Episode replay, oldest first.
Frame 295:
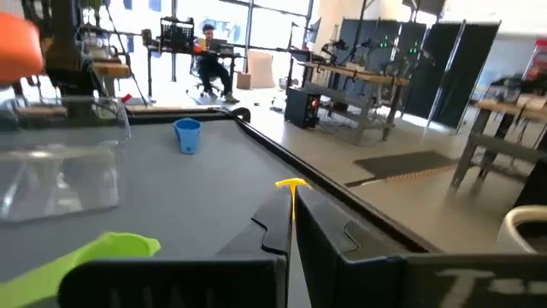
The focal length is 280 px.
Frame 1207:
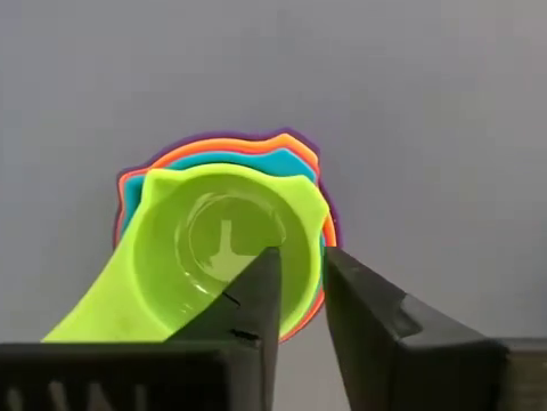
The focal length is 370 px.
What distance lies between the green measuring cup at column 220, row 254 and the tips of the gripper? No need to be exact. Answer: roughly 4cm
